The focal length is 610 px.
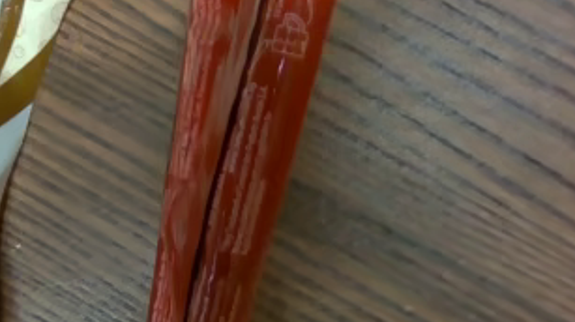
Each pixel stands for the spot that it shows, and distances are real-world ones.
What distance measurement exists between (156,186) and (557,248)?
0.282 ft

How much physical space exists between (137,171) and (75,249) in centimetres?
2.4

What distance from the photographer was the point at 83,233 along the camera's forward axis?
133mm

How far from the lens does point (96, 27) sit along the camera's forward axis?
5.14 inches

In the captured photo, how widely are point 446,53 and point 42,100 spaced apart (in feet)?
0.29

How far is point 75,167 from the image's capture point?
0.13m

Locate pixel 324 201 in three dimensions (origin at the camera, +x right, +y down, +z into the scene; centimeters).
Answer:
(0.8, 0.9, 13.4)

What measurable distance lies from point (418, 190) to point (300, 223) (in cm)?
2.6

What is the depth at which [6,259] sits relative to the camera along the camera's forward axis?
0.13 meters

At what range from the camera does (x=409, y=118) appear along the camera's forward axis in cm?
13.3

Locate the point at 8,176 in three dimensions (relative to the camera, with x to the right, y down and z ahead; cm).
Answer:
(-6.4, 0.4, 13.2)

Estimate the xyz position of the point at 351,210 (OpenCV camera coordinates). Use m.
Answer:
(0.013, 0.011, 0.134)

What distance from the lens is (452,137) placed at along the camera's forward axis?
0.438 feet

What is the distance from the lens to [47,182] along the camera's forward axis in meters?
0.13

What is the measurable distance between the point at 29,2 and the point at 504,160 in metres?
0.10

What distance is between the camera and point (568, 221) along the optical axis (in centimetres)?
13.5

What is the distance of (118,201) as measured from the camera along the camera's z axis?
0.13 metres
